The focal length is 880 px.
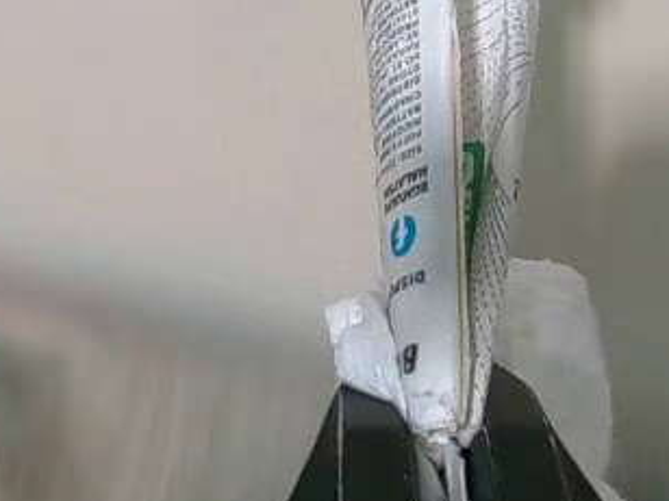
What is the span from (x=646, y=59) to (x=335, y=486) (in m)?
0.167

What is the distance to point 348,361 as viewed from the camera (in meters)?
0.090

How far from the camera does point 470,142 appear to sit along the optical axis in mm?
87

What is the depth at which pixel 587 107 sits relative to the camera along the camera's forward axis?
0.697ft

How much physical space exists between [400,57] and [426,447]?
0.132 feet

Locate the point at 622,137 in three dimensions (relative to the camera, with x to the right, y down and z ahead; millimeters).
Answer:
(68, -27, 208)

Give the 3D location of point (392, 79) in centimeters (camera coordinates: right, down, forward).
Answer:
(0.6, -1.8, 9.3)

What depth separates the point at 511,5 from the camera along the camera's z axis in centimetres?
9.4

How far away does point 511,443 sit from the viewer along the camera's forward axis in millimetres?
80

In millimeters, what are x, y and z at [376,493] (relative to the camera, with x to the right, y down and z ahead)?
(3, 20, 73)

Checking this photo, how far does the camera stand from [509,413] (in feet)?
0.278

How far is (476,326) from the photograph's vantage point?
0.082 m

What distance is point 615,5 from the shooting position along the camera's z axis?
0.215 meters

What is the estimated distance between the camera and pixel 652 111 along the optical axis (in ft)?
0.679
